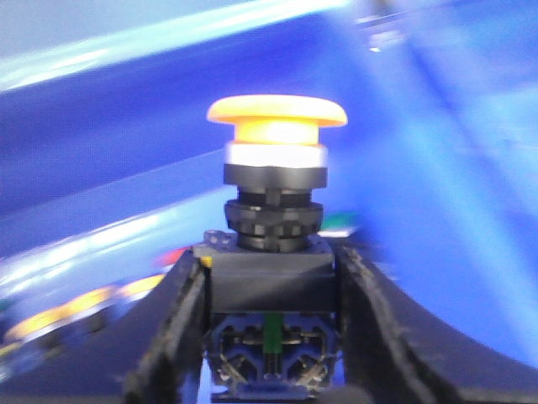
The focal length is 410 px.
Longest visible extent of the yellow button @ (x=267, y=118)?
Answer: Roughly 3.5 centimeters.
To grasp the yellow button @ (x=267, y=118), what opening width is needed?
Answer: Roughly 1.1 centimeters.
How far back from the lens is the yellow button @ (x=267, y=118)?
Answer: Roughly 9.6 centimeters.
